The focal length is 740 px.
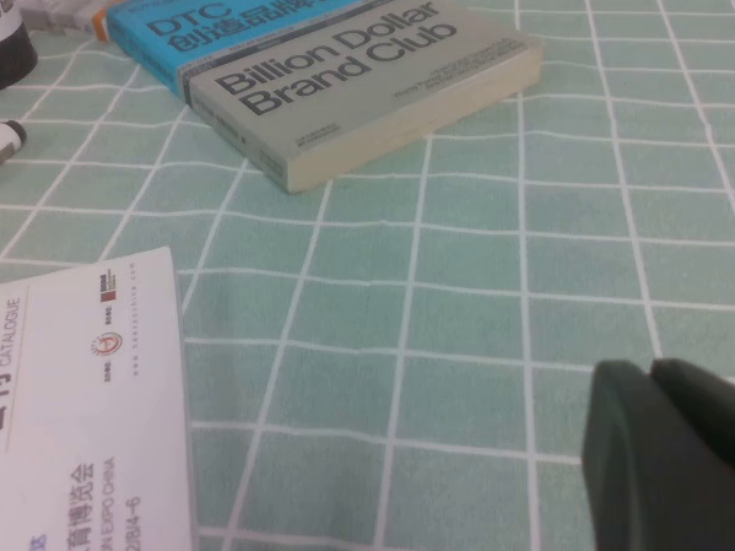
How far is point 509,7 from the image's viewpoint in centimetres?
49.5

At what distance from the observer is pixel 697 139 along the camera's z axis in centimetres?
37.5

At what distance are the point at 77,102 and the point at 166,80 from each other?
54mm

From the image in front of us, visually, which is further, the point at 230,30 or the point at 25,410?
the point at 230,30

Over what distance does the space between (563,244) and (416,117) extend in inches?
4.11

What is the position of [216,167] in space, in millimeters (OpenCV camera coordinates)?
(-78, -56, 380)

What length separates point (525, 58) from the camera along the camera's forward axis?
40.1 centimetres

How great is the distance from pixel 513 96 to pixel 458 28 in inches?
2.01

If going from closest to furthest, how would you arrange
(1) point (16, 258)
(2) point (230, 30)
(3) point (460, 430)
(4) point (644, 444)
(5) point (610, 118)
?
(4) point (644, 444) < (3) point (460, 430) < (1) point (16, 258) < (5) point (610, 118) < (2) point (230, 30)

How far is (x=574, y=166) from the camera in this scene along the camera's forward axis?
363 millimetres

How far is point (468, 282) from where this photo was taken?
1.007 ft

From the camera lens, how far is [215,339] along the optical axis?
29.1cm

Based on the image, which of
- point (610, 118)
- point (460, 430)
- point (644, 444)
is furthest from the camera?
point (610, 118)

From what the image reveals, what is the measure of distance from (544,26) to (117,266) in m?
0.31

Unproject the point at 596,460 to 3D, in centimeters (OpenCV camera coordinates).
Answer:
(3.5, 2.8, 11.5)

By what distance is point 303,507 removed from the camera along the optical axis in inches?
9.28

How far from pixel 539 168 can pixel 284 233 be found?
129mm

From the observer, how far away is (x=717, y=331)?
282 mm

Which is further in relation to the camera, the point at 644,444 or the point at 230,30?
the point at 230,30

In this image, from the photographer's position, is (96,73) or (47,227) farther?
(96,73)

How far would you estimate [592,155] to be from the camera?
36.9 cm

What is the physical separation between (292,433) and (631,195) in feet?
0.64

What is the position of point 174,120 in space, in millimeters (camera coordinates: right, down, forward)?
(-108, -87, 415)
